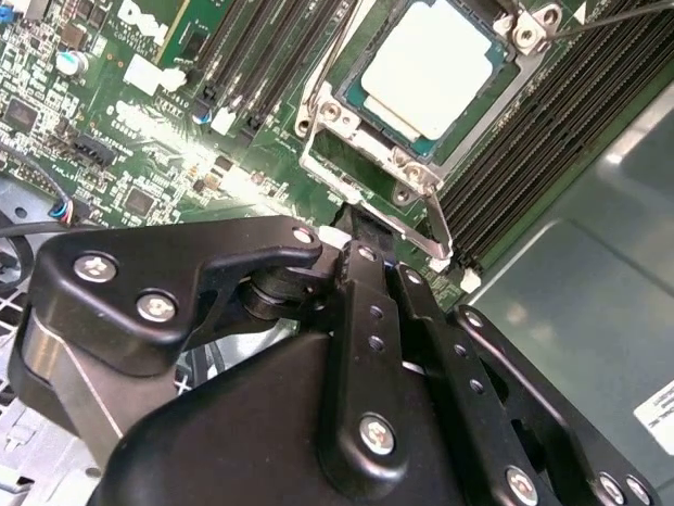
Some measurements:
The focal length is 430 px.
**Which one's further back, point (465, 104) or point (444, 470)?
a) point (465, 104) b) point (444, 470)**
a)

**Which one's further back, point (368, 48) or point (483, 492)?
a) point (483, 492) b) point (368, 48)**
b)

**Which one's further back, point (122, 314) or point (539, 366)?
a) point (539, 366) b) point (122, 314)**
a)

**distance from camera to point (512, 37)?
a) 17.1 centimetres b) 9.0 centimetres**
a)

